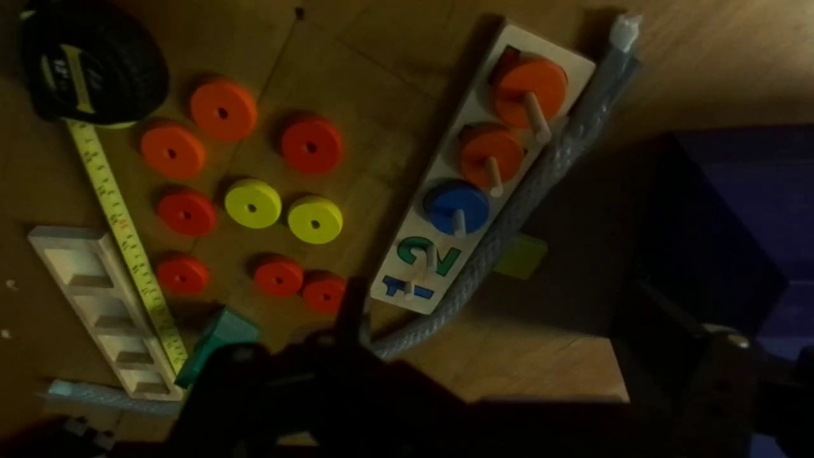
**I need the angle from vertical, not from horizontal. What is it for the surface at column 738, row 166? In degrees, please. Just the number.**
1

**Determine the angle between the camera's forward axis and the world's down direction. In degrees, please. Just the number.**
40

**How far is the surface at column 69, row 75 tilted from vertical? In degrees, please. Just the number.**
85

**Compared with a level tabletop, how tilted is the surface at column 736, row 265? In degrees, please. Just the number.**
88

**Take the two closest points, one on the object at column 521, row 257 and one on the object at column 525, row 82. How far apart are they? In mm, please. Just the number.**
21

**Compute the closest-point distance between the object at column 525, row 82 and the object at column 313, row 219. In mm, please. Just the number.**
36

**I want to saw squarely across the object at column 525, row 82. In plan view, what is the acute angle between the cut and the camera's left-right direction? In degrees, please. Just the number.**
18

